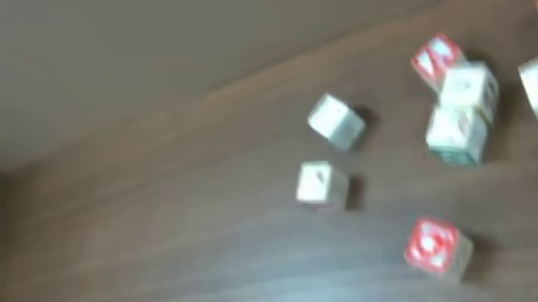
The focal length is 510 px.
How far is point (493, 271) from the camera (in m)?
0.33
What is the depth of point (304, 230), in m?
0.44
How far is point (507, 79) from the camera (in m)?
0.38
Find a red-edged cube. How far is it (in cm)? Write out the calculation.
Pixel: (440, 248)
Edges: (411, 238), (470, 260)
Apparent span = sqrt((470 - 411)^2 + (260 - 238)^2) = 63 px
True span ≈ 4.2 cm
Distance from the camera = focal length * true span / apparent span = 510 * 4.2 / 63 = 34.0 cm
